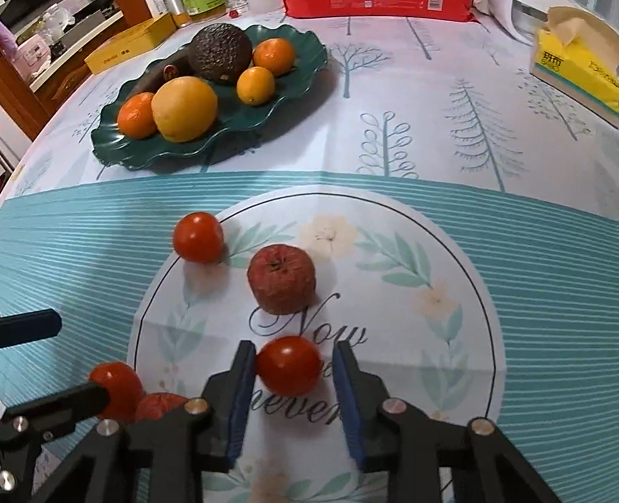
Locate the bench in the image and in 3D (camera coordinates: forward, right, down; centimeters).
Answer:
[464,95], at (21.5, 13.8, -14.0)

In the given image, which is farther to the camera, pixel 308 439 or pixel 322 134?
pixel 322 134

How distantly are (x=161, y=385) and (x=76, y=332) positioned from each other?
86mm

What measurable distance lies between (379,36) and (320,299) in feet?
1.069

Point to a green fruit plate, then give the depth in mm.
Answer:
(292, 79), 229 mm

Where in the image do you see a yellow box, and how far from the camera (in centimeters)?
(130, 43), 38.1 centimeters

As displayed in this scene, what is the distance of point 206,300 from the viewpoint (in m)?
0.155

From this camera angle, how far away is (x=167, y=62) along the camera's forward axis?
0.253m

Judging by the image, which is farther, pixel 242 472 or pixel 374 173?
pixel 374 173

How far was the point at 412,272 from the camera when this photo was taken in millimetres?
148

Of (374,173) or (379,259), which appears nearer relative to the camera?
(379,259)

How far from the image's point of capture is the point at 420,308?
13.9 cm

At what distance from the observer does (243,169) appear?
0.197 m

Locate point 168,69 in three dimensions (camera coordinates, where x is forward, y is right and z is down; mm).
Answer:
(252, -146, -198)

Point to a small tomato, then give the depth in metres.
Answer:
(288,365), 0.107 metres

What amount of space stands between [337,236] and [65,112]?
550 millimetres

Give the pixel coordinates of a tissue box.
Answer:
(582,65)

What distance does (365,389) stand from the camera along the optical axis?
88mm

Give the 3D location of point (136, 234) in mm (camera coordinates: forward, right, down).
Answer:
(185, -121, -14)

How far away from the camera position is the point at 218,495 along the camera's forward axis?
105 mm

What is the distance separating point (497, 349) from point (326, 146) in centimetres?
16.3

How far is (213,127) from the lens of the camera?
0.217 metres
